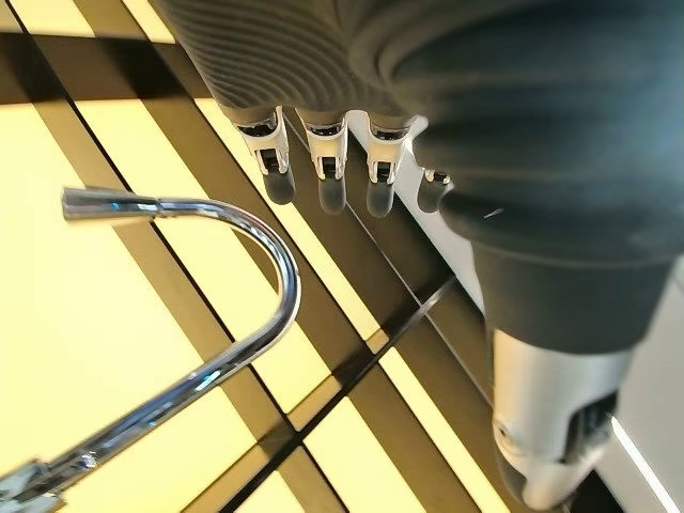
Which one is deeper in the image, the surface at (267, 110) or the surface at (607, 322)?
The surface at (267, 110).
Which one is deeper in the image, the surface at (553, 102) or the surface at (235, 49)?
The surface at (235, 49).
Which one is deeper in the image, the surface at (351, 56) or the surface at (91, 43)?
The surface at (91, 43).
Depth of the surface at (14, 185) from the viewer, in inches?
19.3 inches.
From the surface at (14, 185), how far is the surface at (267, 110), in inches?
23.9 inches.
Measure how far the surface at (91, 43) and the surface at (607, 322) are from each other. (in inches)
31.1 inches.
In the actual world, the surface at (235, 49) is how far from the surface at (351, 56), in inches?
1.2 inches.
